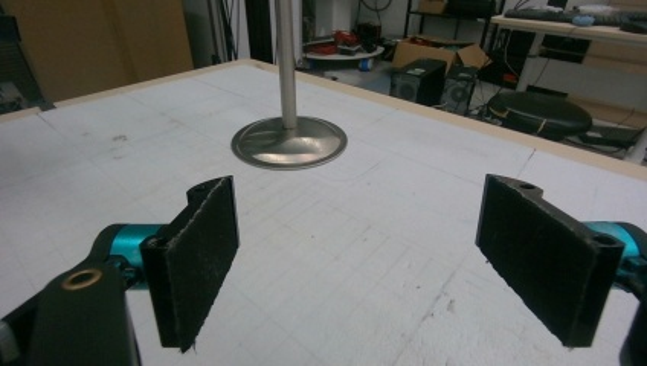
The surface at (466, 51) sits 2588 millimetres from the camera.
Checking the surface at (370, 244) against the surface at (449, 171), the one with less depth is the surface at (370, 244).
The surface at (557, 60) is at a depth of 1707 millimetres.
The Euclidean distance from the surface at (370, 244) to the surface at (563, 139) measures 1089 millimetres.
The surface at (563, 139) sits 1059 millimetres from the camera.
